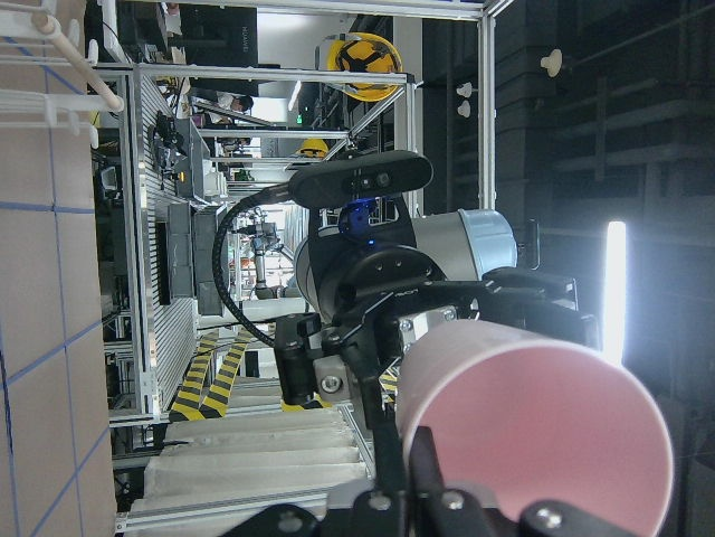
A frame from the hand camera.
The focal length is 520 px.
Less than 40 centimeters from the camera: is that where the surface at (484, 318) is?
yep
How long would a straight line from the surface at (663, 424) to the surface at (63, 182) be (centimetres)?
103.5
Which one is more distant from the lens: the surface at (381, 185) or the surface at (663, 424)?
surface at (381, 185)
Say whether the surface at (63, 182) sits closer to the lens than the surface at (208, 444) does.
yep
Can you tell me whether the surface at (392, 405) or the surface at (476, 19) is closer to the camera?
surface at (392, 405)
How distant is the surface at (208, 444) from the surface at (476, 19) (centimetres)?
229.3
